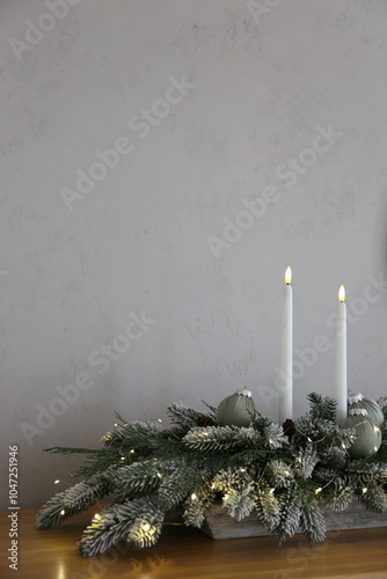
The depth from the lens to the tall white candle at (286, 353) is 1.78 meters.
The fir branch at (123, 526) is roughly 0.07 meters across.
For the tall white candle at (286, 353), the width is 0.02 meters.
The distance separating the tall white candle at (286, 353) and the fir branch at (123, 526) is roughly 0.41 meters.
